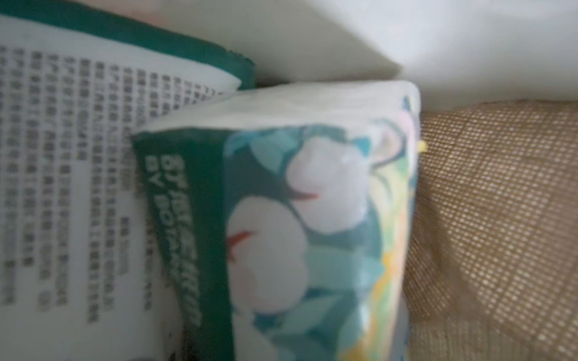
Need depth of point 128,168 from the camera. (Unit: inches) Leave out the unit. 2.6
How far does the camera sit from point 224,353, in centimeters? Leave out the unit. 6.2
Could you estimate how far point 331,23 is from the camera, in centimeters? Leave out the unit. 6.9
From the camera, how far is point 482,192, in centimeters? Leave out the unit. 10.5
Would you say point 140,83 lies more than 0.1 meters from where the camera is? no
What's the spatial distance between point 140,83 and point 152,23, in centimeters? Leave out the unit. 2.0
